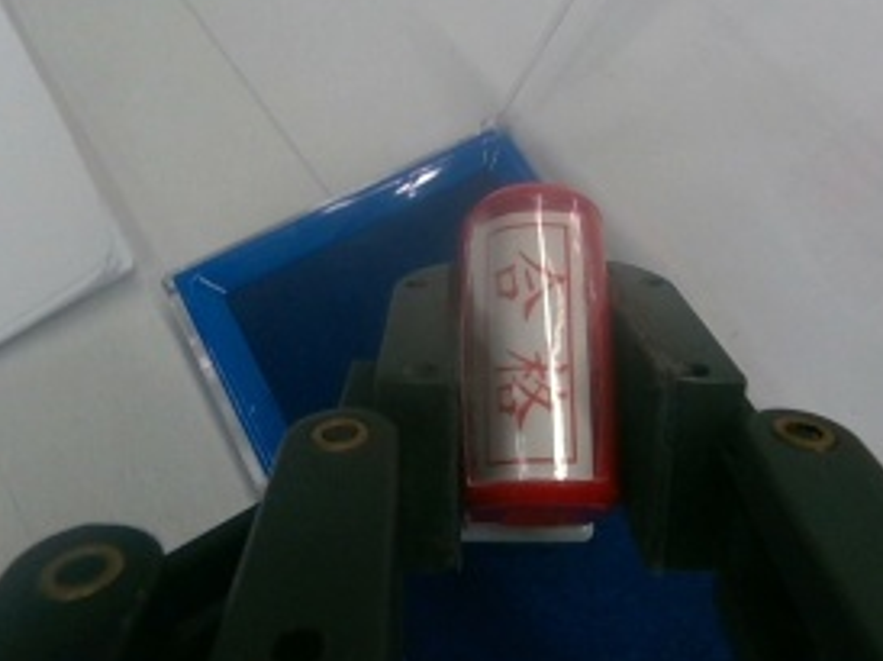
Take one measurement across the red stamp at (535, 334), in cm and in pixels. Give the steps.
Real size ≈ 4.4 cm
Opposite edges: (531, 184), (541, 523)
Apparent size = √((541 - 531)² + (523 - 184)²) = 339 px
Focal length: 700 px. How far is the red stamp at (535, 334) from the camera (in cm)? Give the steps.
Depth = focal length × real size / apparent size = 700 × 4.4 / 339 = 9.1 cm
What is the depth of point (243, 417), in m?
0.137
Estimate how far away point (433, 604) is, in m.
0.126
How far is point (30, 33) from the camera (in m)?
0.193
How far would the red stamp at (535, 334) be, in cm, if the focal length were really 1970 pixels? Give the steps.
Depth = focal length × real size / apparent size = 1970 × 4.4 / 339 = 25.6 cm
